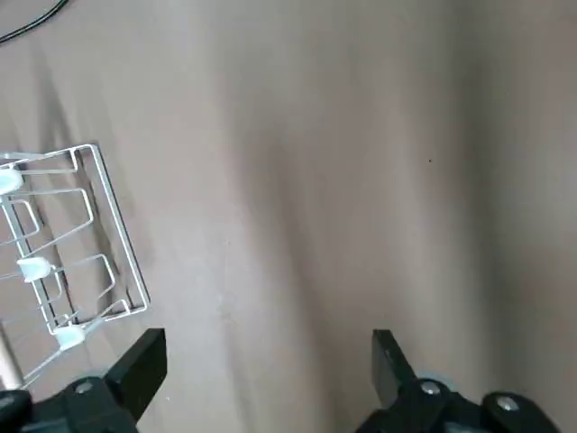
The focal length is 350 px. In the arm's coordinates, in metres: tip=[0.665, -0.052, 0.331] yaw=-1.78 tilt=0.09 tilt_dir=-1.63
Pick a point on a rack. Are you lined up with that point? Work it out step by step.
Rack: at (67, 253)
Spot straight below the gripper: (266, 231)
Offset right in the picture ≈ -0.266 m
Offset up in the picture ≈ -0.024 m
Picture right, in the arm's axes = (cos(yaw), sin(yaw)) = (cos(-1.78), sin(-1.78)) = (-0.208, -0.978)
Picture up, in the arm's axes = (-sin(yaw), cos(yaw)) = (0.978, -0.208)
Move = offset right · picture right + offset up · picture up = -0.266 · (-0.208, -0.978) + (-0.024) · (0.978, -0.208) = (0.032, 0.265) m
Target = tip + move = (0.665, -0.052) + (0.032, 0.265) = (0.697, 0.213) m
Length of the move = √(0.032² + 0.265²) = 0.267 m
Lined up (within 0.02 m)? 0.267 ≥ 0.02, so no
